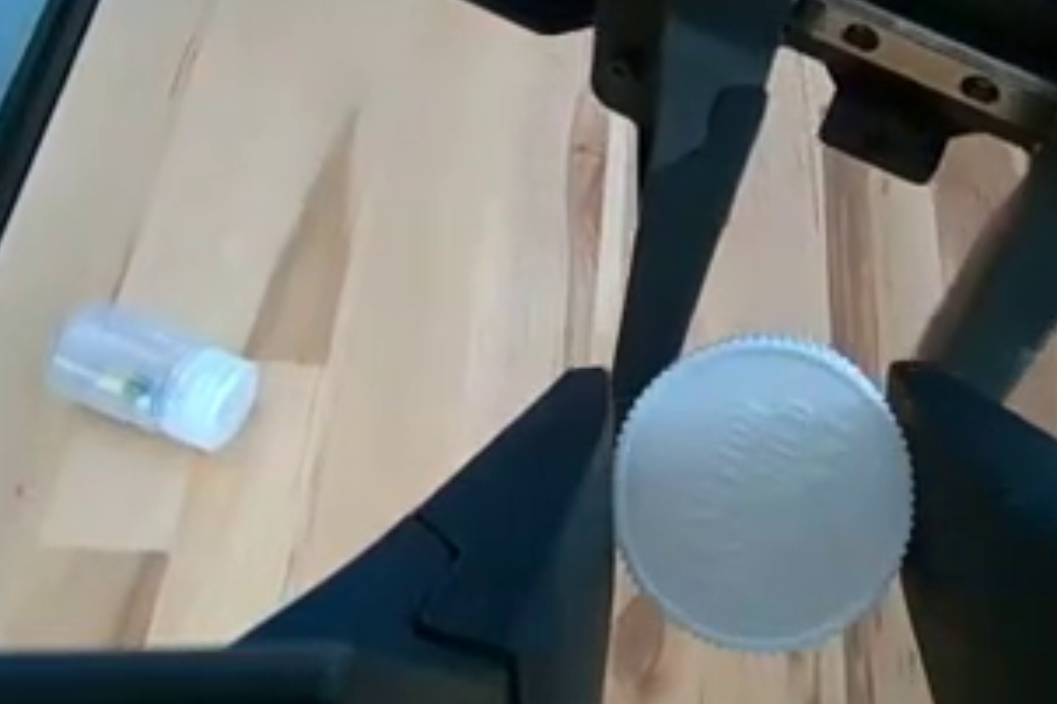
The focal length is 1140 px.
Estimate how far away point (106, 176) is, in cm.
44.3
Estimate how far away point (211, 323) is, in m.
0.410
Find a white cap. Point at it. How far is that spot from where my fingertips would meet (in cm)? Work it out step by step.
Where the fingertips would meet: at (763, 414), depth ≈ 10.9 cm
White cap: at (757, 450), depth ≈ 9.4 cm
Forward = object depth - fingertip depth = 9.4 - 10.9 = -1.5 cm
Right of the fingertips ≈ -0.2 cm
Down from the fingertips ≈ 0.1 cm
Straight-line distance = √(forward² + right² + down²) = √((-1.5)² + (-0.2)² + 0.1²) = 1.5 cm
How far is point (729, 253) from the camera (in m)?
0.436
